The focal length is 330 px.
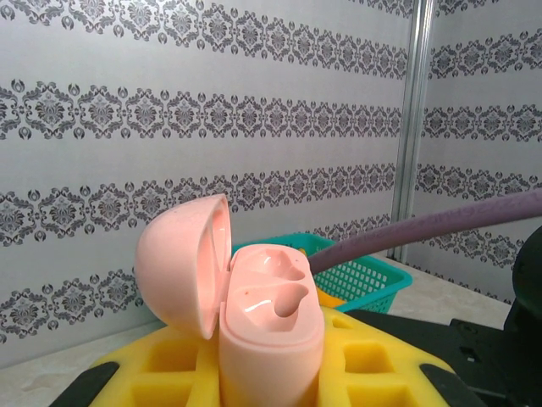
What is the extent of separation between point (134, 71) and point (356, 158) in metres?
0.503

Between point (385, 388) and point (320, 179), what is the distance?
26.57 inches

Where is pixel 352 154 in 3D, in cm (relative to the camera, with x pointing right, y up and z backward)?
(19.9, 11.7, -75.9)

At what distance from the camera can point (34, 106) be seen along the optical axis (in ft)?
1.351

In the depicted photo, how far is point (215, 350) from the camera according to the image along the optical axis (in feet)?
0.222

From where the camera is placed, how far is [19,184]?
41.9 cm

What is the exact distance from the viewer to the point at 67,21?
0.414 meters

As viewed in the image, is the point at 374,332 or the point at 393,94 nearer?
the point at 374,332

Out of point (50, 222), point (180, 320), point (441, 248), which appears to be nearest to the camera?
point (180, 320)

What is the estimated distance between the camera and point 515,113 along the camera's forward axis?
2.149ft

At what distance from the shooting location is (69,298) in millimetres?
478

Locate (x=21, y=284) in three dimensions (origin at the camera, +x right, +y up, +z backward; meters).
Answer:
(-0.326, -0.105, -0.441)

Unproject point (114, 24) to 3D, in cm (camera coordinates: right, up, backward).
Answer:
(-20.3, 24.5, -44.3)

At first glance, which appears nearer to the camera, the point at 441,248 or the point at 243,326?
the point at 243,326

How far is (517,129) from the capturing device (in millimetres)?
654

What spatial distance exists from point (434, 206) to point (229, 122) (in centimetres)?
54.8

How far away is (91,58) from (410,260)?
0.839m

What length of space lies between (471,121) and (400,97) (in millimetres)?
171

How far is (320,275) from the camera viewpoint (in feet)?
2.117

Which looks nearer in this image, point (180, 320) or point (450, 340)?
point (180, 320)

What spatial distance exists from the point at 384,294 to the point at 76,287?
0.436 meters

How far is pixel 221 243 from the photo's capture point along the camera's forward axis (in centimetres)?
9.0

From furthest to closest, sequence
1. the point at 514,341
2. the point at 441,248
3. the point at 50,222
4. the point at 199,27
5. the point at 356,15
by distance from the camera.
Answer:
the point at 441,248
the point at 356,15
the point at 199,27
the point at 50,222
the point at 514,341
